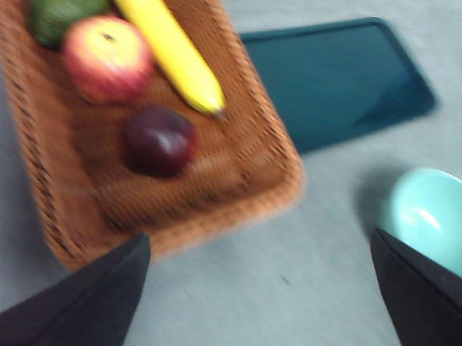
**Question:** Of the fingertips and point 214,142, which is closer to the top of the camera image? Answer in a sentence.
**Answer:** Point 214,142 is nearer the top of the camera image than the fingertips.

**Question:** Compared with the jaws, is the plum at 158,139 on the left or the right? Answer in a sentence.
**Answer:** To reach the plum at 158,139, the hand has to go left.

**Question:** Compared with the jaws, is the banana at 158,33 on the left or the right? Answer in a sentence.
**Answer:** To reach the banana at 158,33, the hand has to go left.

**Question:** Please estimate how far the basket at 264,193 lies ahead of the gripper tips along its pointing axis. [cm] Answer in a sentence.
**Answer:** The fingertips would come level with the basket at 264,193 after a forward move of 16.7 centimetres.

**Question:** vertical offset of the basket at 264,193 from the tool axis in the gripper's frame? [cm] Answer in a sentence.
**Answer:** The TCP, moving up or down in the end effector's frame to center on the basket at 264,193, needs to go 6.6 centimetres down.

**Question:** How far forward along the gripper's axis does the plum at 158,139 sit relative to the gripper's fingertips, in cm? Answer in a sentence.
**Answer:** Depth-wise, along the approach, the plum at 158,139 lies in front of the fingers by 16.3 centimetres.

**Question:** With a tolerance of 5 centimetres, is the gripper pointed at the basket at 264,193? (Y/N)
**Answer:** N.

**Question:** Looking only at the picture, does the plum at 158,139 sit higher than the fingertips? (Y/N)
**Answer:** Y.

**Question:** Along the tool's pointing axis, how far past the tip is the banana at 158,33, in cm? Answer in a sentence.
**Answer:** The remaining forward travel before the fingers are even with the banana at 158,33 is 25.4 centimetres.

